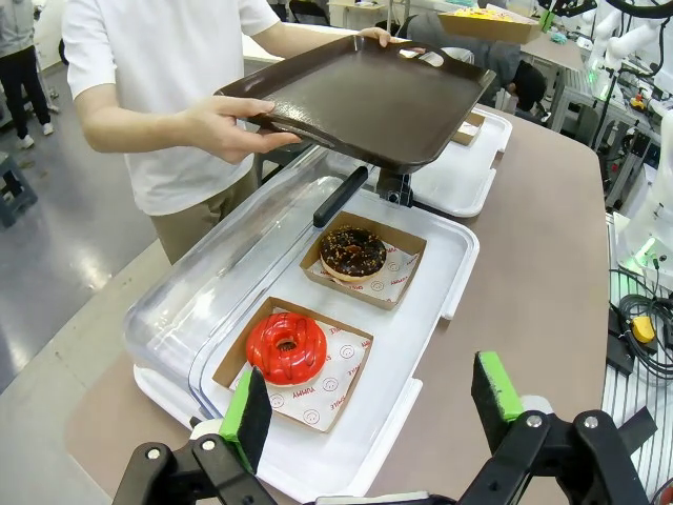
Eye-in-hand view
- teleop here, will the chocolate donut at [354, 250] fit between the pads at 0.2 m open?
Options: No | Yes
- Yes
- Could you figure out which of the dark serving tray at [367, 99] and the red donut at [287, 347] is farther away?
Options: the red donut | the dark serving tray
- the dark serving tray
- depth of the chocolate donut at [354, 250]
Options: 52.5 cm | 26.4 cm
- 52.5 cm
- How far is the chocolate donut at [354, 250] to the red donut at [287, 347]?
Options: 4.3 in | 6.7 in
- 6.7 in
